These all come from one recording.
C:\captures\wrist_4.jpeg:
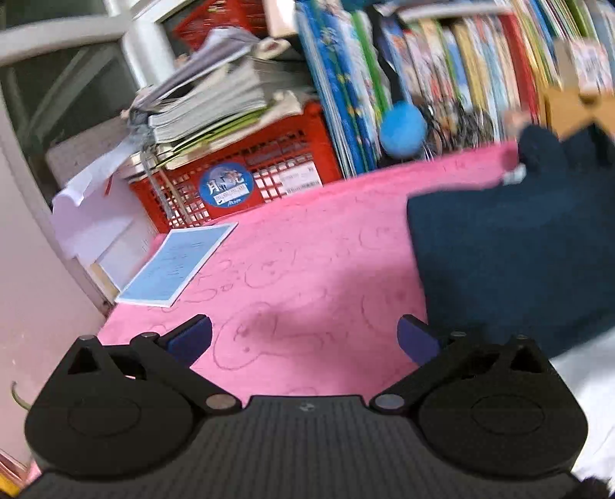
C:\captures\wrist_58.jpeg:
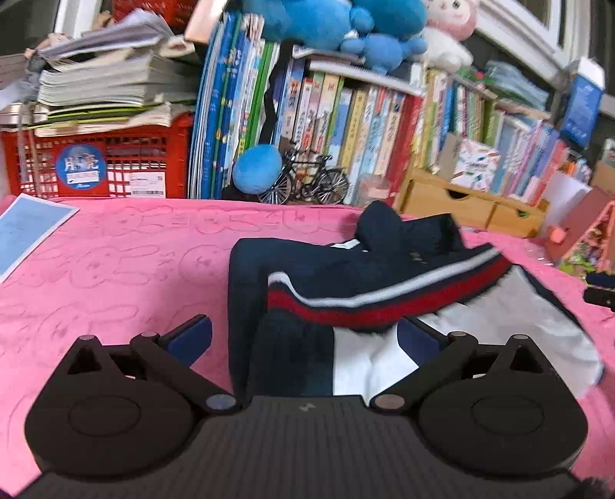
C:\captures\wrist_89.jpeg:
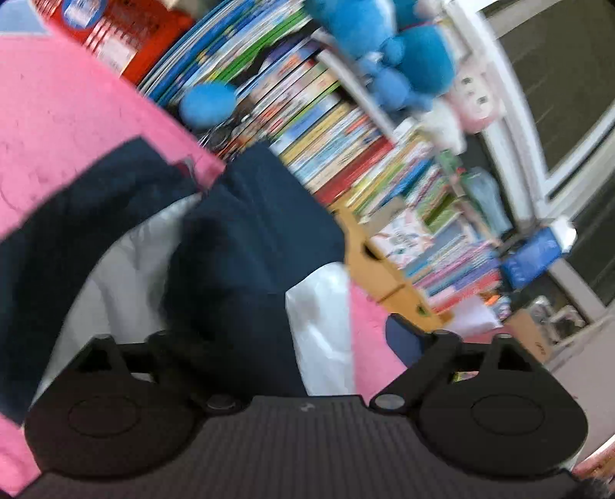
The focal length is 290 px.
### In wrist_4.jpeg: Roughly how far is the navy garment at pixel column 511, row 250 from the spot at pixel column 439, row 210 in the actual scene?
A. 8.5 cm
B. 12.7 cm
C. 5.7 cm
A

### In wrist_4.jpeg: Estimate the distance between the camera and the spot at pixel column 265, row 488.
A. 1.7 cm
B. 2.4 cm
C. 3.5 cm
C

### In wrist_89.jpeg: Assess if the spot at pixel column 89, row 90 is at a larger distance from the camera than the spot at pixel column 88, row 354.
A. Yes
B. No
A

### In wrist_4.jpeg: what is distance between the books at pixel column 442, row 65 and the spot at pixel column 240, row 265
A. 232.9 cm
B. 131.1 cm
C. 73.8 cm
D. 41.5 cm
D

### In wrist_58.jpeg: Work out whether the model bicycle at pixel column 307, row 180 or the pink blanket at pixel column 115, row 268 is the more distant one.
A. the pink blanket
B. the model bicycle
B

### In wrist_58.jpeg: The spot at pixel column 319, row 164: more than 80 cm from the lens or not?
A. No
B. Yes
A

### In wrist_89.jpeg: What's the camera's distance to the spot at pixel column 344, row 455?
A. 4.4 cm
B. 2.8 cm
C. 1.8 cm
A

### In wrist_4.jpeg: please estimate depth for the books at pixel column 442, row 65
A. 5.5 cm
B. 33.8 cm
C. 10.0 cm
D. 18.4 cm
B

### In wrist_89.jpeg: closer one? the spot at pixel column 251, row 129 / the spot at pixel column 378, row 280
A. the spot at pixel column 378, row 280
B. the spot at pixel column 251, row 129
B

